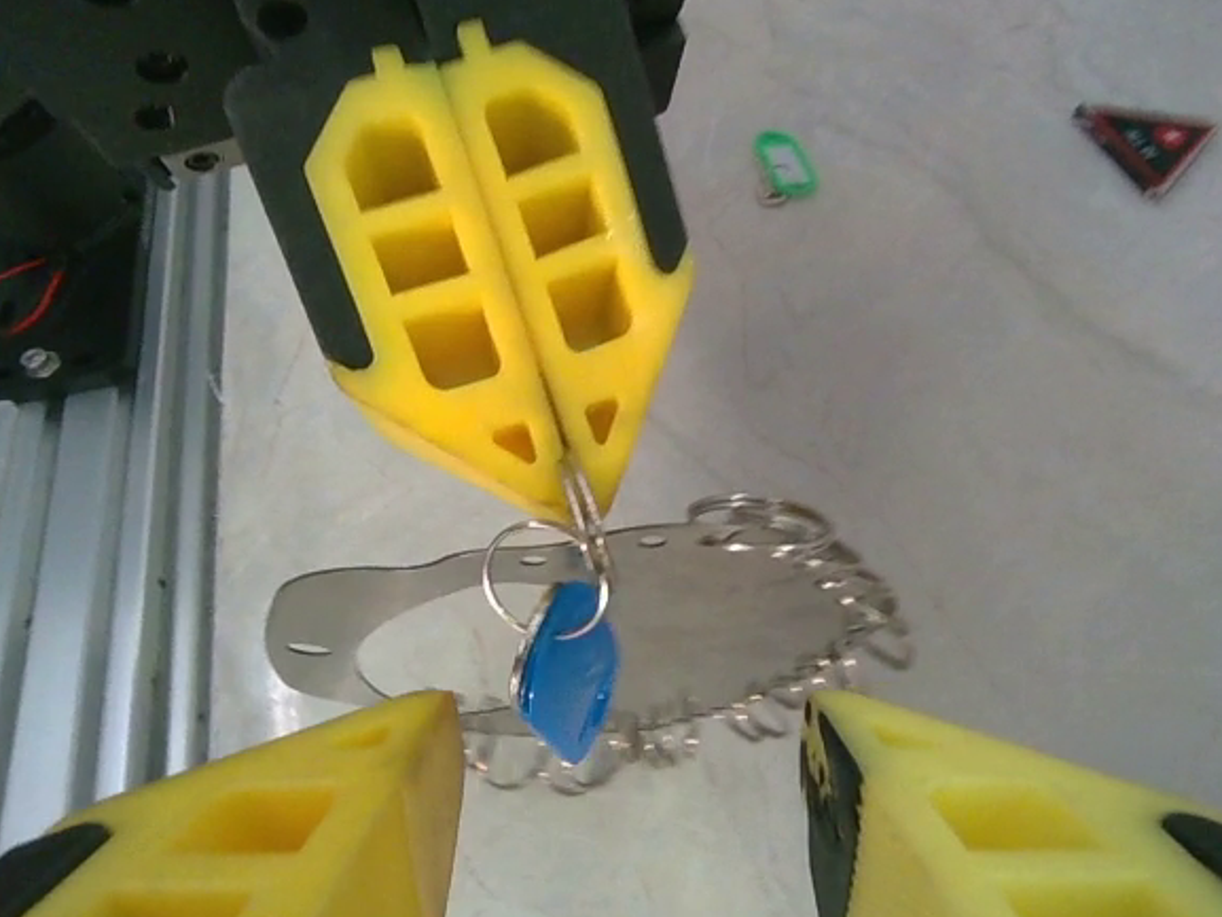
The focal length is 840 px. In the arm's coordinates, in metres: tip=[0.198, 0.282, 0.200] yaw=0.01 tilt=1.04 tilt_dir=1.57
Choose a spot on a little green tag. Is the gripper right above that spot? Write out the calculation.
Little green tag: at (784, 168)
Spot straight below the gripper: (623, 883)
Gap right in the picture ≈ 0.081 m
Gap up in the picture ≈ 0.310 m
Picture right, in the arm's axes = (cos(yaw), sin(yaw)) = (cos(0.01), sin(0.01)) = (1.000, 0.010)
Picture up, in the arm's axes = (-sin(yaw), cos(yaw)) = (-0.010, 1.000)
Move = gap right × picture right + gap up × picture up = 0.081 × (1.000, 0.010) + 0.310 × (-0.010, 1.000) = (0.078, 0.311) m
Goal = tip + move = (0.198, 0.282) + (0.078, 0.311) = (0.276, 0.593) m
Length of the move = √(0.078² + 0.311²) = 0.321 m
Lined up (within 0.02 m)? 0.321 ≥ 0.02, so no
